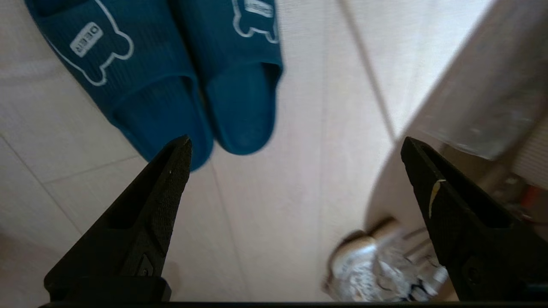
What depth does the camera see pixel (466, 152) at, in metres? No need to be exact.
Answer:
Depth: 0.73 metres.
